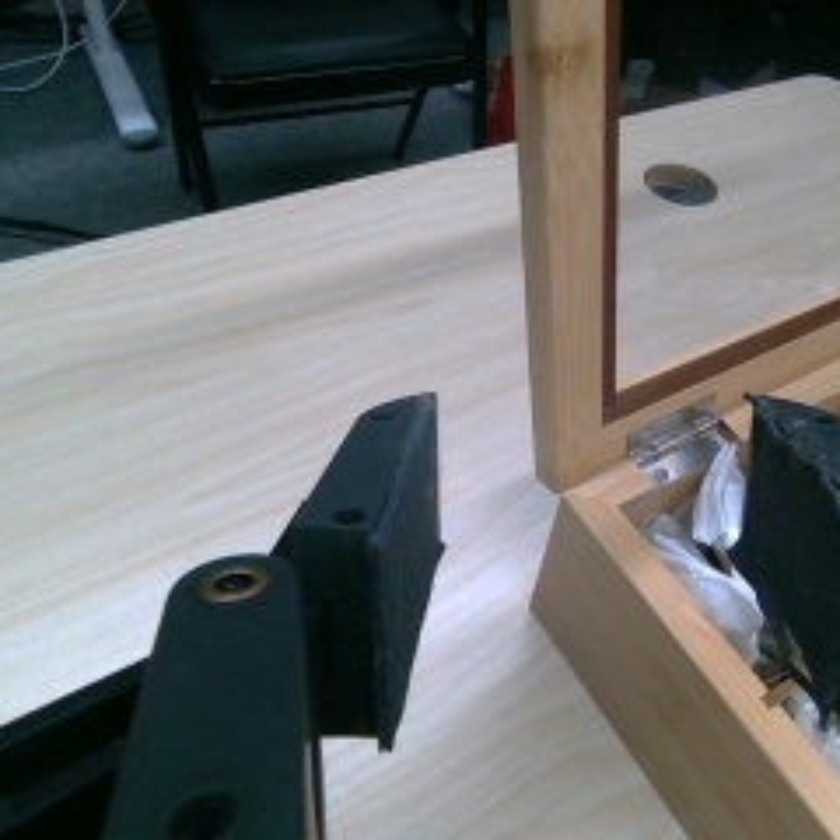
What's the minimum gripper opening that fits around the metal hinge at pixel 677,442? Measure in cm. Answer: 1.9 cm
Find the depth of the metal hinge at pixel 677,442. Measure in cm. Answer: 25.0 cm
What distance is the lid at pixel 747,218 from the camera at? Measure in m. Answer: 0.236 m
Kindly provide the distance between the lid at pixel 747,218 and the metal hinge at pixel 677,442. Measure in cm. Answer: 7.4 cm
